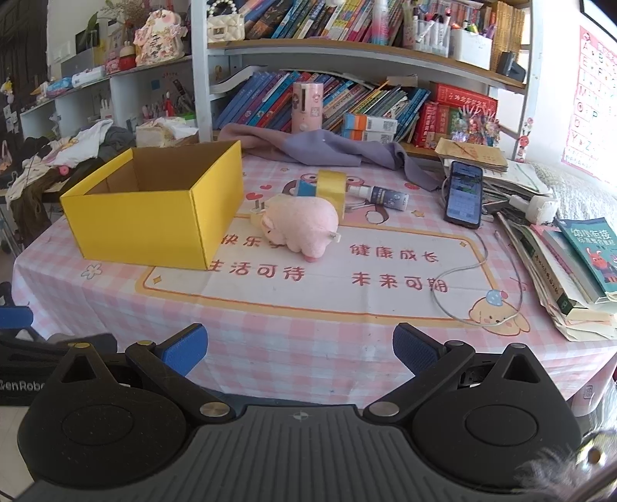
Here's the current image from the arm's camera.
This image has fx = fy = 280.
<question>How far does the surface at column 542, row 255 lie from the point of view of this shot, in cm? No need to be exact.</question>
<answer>36 cm</answer>
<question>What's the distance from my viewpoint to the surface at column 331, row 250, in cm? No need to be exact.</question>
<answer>42 cm</answer>
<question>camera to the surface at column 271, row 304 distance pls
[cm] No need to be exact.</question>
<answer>33 cm</answer>
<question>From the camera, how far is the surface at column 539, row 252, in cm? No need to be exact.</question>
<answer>37 cm</answer>
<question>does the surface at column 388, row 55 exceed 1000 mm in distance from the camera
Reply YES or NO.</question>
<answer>NO</answer>
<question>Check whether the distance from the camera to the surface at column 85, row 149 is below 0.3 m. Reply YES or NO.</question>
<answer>NO</answer>
